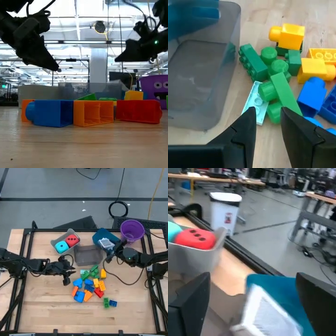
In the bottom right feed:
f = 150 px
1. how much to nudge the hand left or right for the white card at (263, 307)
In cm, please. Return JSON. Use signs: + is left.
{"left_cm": -2.4}
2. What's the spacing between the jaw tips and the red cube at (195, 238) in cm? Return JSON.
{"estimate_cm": 24.6}
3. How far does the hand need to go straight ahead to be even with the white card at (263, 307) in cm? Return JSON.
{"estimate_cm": 9.3}
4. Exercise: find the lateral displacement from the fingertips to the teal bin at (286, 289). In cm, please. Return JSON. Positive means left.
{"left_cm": -8.0}
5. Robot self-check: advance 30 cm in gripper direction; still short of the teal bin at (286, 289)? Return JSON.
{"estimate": false}
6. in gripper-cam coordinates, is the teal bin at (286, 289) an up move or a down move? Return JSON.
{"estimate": "down"}
